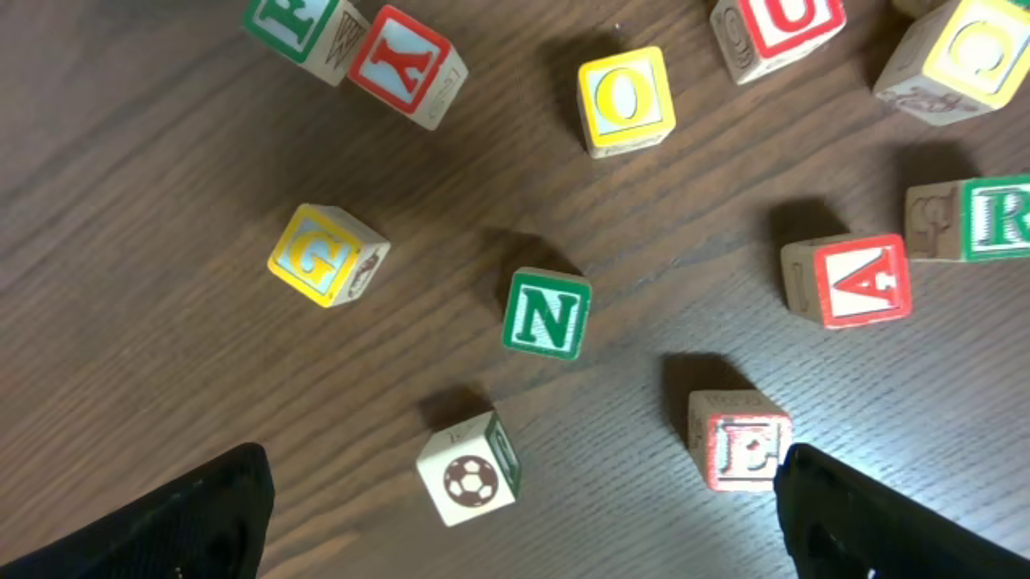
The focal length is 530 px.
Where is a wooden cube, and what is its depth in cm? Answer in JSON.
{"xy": [845, 271], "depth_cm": 18.2}
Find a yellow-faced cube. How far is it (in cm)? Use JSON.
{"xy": [628, 113], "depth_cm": 18.2}
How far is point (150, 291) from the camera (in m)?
0.241
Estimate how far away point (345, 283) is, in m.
0.201
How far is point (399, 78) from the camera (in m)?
0.188
